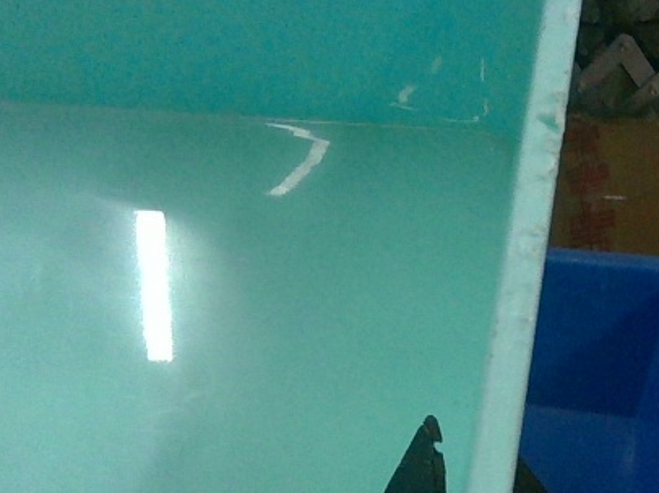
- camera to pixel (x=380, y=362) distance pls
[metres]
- 0.160m, roughly.
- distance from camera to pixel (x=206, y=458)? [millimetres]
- Roughly 164mm from the viewpoint.
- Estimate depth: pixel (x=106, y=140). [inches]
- 8.1in, roughly.
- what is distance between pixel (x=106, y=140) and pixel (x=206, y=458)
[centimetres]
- About 10.1cm apart.
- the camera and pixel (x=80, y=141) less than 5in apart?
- no
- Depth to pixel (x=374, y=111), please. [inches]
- It's about 7.0in away.
